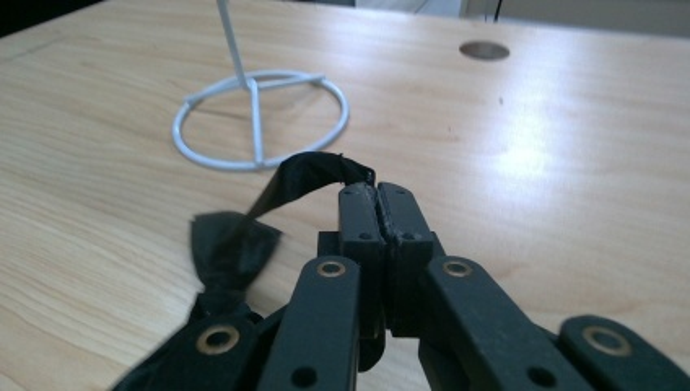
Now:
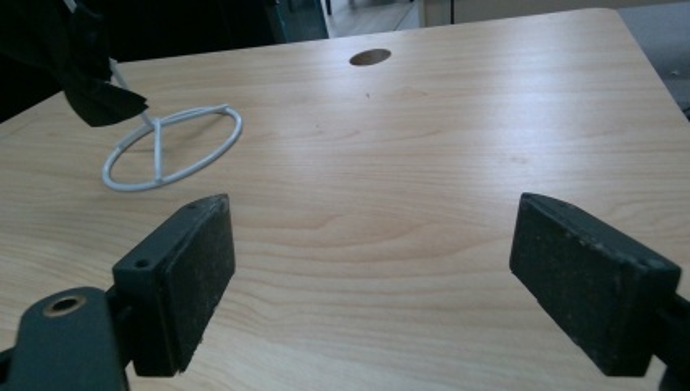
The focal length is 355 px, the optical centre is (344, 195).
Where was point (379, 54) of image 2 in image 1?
[492, 49]
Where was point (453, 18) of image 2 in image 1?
[498, 11]
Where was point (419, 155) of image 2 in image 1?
[599, 198]
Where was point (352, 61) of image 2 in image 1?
[463, 50]
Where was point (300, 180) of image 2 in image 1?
[451, 201]
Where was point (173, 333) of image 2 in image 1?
on the gripper
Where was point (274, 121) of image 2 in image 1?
[388, 110]
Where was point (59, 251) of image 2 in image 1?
[136, 239]
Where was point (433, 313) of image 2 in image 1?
out of view
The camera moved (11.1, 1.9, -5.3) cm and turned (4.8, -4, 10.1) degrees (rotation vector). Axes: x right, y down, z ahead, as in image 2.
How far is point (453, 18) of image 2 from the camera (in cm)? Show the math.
In image 1: (498, 11)
Lens distortion: small
Corrected for the turn = (498, 11) rotated by (-4.8, 4, -10.1) degrees = (489, 17)
Disparity in x = 489 - 453 = 36 px
Pixels from centre = 489 - 344 = 145 px
Depth = (focal length · move right - pixels from centre · move ahead) / disparity = (355 · 11.1 - 145 · (-5.3)) / 36 = (3940.5 - (-768.5)) / 36 = 4709 / 36 = 130.8 cm
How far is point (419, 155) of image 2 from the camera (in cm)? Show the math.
In image 1: (599, 198)
Lens distortion: small
Corrected for the turn = (599, 198) rotated by (-4.8, 4, -10.1) degrees = (637, 179)
Disparity in x = 637 - 419 = 218 px
Pixels from centre = 637 - 344 = 293 px
Depth = (focal length · move right - pixels from centre · move ahead) / disparity = (355 · 11.1 - 293 · (-5.3)) / 218 = (3940.5 - (-1552.9)) / 218 = 5493.4 / 218 = 25.2 cm
